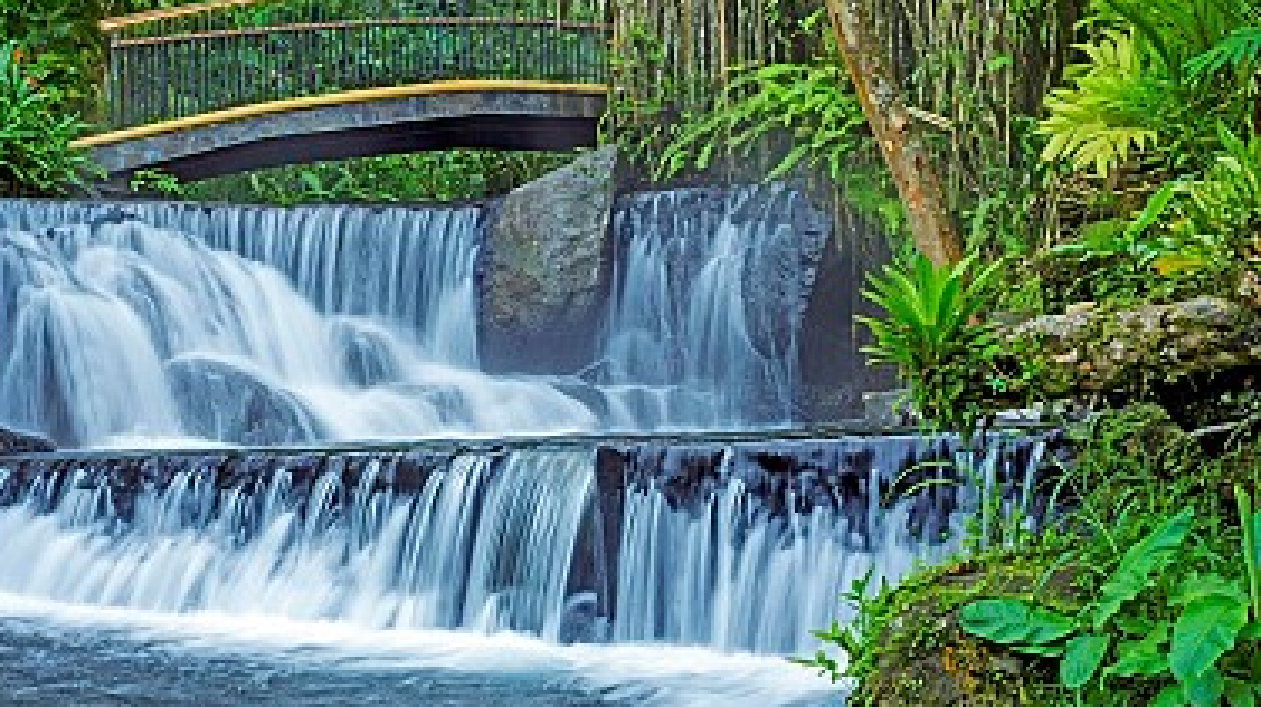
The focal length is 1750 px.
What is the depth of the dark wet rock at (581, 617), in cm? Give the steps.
Edge pixels: (584, 591), (584, 643)
Physical size: about 21.1 cm
Size in pixels = 643 - 591 = 52 px
Distance from the camera = focal length * physical size / size in pixels = 1750 * 21.1 / 52 = 710.1 cm
